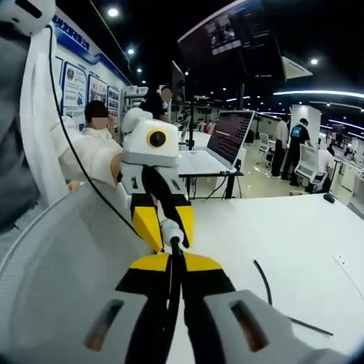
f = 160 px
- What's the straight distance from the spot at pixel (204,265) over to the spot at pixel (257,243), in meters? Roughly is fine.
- 0.43 m
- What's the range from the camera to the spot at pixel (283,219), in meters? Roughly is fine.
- 0.54 m
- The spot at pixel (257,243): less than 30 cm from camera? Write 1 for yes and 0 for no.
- 0
